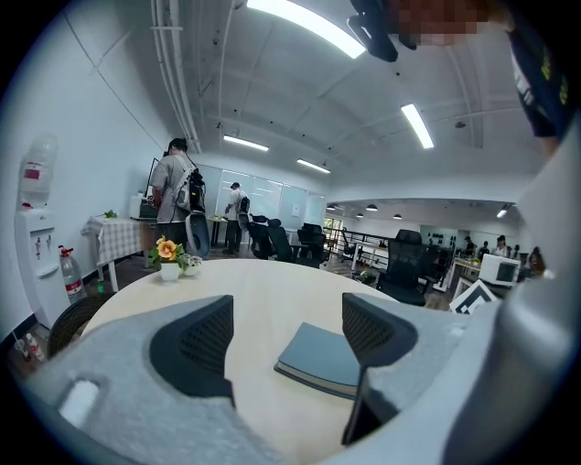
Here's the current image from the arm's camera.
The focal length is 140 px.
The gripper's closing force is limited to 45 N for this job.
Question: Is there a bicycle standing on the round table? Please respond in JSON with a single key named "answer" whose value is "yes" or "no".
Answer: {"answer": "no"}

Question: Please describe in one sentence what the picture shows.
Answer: The picture shows a gripper above a round table holding a book-like object and a small potted flower arrangement, in an open office with chairs and several people in the background.

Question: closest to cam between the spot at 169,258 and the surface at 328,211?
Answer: the spot at 169,258

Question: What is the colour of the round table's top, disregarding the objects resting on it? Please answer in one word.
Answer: Beige

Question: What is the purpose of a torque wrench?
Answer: A torque wrench is used to tighten a fastener to a specified torque.

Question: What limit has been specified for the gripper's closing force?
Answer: 45 N

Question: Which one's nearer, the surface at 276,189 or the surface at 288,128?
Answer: the surface at 288,128

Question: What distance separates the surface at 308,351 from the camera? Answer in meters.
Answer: 0.23 m

